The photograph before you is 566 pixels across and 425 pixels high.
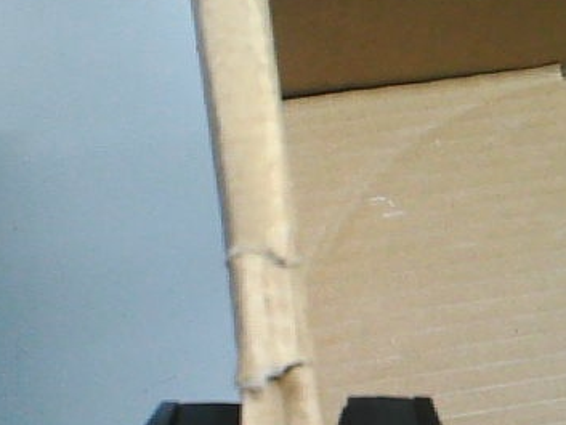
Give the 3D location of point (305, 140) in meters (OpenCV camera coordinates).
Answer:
(0.009, -0.030, 0.332)

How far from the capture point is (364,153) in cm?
33.0

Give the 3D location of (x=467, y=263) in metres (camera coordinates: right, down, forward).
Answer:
(0.072, 0.020, 0.311)

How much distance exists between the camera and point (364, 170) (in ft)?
1.071

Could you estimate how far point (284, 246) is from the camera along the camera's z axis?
0.095m

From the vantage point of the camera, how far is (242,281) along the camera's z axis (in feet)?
0.306

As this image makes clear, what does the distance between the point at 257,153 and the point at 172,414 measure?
0.035 metres

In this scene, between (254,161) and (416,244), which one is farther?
(416,244)

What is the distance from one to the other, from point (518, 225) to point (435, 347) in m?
0.063

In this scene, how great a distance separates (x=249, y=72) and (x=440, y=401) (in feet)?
0.708

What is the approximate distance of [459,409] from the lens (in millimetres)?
286

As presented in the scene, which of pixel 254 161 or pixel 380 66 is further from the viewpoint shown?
pixel 380 66

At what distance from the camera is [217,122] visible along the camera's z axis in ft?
0.331

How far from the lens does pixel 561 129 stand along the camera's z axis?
0.339 meters

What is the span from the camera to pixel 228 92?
101 mm

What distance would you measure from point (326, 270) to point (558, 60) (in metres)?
0.140

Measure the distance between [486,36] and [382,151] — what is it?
62 mm

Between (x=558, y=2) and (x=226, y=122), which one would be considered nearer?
(x=226, y=122)

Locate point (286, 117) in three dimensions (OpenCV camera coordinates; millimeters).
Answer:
(1, -40, 337)

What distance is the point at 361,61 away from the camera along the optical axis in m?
0.323
